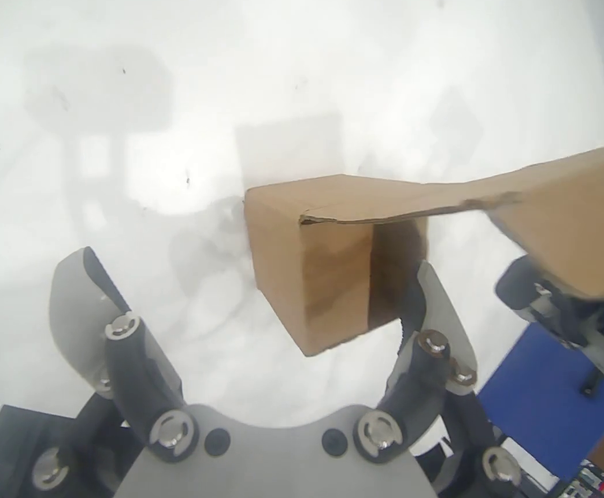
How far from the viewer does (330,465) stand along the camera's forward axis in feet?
0.187

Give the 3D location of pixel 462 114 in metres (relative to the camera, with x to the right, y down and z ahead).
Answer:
(0.145, -0.121, 0.255)

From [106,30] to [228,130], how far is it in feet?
0.260

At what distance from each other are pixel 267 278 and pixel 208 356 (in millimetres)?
97

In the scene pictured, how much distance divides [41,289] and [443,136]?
328 mm

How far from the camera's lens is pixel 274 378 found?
0.850 feet

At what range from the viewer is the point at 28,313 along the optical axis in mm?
151

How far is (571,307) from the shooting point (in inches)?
7.25

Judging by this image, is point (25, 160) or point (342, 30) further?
point (342, 30)

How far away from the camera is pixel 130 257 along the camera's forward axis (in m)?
0.169

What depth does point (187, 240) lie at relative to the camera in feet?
0.597

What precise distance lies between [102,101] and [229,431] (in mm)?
170

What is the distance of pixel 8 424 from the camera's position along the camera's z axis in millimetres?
166

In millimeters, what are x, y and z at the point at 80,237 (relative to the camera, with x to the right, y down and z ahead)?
(-132, -7, 152)

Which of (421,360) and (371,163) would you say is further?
(371,163)

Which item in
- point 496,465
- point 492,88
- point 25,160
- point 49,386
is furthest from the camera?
point 492,88

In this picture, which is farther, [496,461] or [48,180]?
[48,180]

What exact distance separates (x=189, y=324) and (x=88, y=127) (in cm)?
14.3

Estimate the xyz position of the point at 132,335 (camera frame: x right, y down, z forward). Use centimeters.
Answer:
(-4.9, 2.5, 7.5)

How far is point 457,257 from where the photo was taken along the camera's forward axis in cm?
32.1

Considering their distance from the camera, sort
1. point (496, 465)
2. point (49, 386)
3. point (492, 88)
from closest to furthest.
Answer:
point (496, 465) < point (49, 386) < point (492, 88)

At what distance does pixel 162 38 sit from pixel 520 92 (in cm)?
33.2

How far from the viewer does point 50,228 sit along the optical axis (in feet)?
0.473
